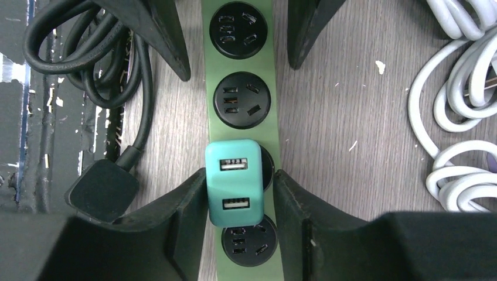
- narrower than 10 millimeters, the teal plug? Write 1 for yes and 0 for no.
- 0
- What's the z-distance of the teal plug from the camera (mm)? Use a full sentence.
- Looking through the camera, the teal plug is about 114 millimeters away.
